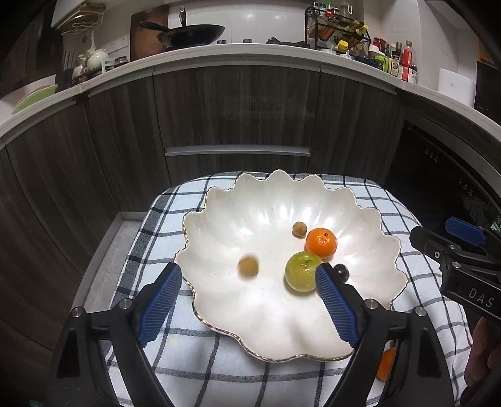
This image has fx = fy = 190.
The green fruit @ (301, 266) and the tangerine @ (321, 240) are 2.3 inches apart.
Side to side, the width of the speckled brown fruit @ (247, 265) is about 1.0 inches.
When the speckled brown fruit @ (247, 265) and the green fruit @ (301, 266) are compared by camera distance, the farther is the speckled brown fruit.
